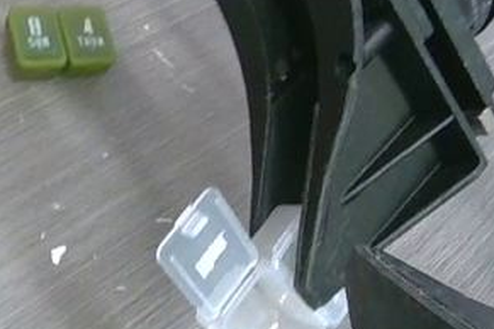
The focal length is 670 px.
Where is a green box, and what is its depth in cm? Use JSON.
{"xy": [85, 29], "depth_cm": 38.7}
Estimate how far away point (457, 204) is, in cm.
45.5
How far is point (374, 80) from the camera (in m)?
0.229
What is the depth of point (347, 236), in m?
0.228
